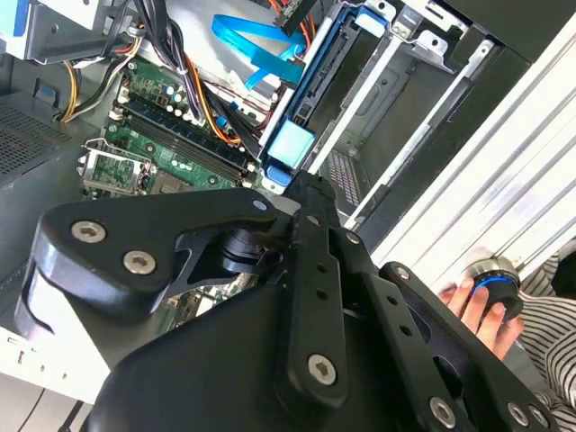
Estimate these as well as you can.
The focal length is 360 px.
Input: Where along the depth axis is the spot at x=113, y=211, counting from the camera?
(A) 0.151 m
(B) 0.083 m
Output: (B) 0.083 m
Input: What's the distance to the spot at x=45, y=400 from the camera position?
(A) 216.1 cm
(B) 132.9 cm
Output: (B) 132.9 cm
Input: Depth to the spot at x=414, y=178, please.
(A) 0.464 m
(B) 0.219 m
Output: (B) 0.219 m
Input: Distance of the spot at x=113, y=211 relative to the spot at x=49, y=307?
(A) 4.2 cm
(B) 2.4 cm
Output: (B) 2.4 cm
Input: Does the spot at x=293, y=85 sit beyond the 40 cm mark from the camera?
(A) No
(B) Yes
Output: (A) No
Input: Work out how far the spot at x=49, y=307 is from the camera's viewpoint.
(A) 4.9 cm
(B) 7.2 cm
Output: (B) 7.2 cm
